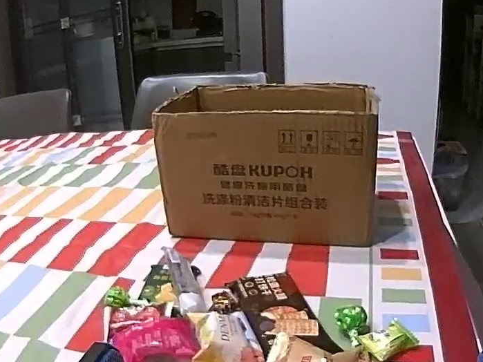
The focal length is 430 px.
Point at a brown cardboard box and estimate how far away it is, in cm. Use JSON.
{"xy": [234, 150], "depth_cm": 42.0}
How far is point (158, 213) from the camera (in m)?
0.547
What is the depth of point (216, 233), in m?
0.476
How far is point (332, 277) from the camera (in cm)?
41.2
